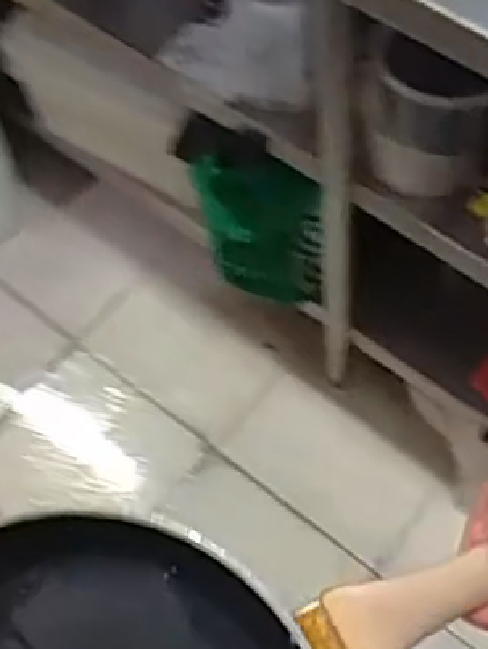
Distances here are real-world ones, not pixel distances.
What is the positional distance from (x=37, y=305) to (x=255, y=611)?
1.249m

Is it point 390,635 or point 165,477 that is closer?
point 390,635

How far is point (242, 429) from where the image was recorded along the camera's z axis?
4.789 feet

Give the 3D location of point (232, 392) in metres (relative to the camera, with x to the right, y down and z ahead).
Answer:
(-0.018, 0.114, 1.538)

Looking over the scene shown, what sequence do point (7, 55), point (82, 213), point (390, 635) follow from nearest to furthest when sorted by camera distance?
point (390, 635) → point (7, 55) → point (82, 213)

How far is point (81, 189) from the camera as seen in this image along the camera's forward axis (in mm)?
1576

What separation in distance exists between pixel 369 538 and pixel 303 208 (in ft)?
1.639

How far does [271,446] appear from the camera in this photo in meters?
1.438

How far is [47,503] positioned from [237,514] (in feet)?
0.952

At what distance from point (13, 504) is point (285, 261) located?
21.62 inches

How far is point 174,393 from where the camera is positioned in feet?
5.090

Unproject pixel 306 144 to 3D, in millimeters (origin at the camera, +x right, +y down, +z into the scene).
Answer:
(71, -202, 1029)

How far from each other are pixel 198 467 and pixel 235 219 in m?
0.420

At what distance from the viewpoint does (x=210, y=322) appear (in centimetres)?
154.7

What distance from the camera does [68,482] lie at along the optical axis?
4.691ft

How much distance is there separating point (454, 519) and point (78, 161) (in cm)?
81.9

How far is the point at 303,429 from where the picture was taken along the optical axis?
4.757 ft

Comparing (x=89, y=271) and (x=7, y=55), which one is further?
(x=89, y=271)

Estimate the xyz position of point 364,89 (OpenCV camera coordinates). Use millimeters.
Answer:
(112, -218, 849)

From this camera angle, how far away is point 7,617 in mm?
534

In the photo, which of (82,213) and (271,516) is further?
(82,213)

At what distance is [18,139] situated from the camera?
5.327 ft

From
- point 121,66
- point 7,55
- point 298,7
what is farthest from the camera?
point 7,55
